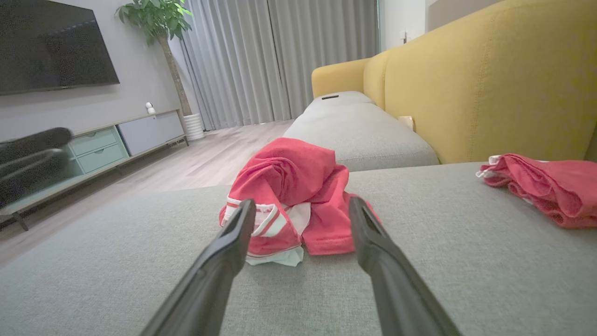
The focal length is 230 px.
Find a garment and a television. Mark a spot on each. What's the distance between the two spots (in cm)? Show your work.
Garment: pixel (291, 178), depth ≈ 27.1 cm
Television: pixel (54, 56), depth ≈ 184.0 cm
Gap in the image plane ≈ 236.1 cm
Depth gap = 184.0 − 27.1 = 156.9 cm
Distance = √(gap in the image plane² + depth gap²) = √(236.1² + 156.9²) = 283.5 cm
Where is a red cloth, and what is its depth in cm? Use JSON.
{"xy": [533, 182], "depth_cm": 26.0}
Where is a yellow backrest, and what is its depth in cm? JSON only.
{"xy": [490, 80], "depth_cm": 49.2}
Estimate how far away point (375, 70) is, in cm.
176.8
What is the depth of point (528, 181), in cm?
26.5
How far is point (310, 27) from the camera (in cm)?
330.5
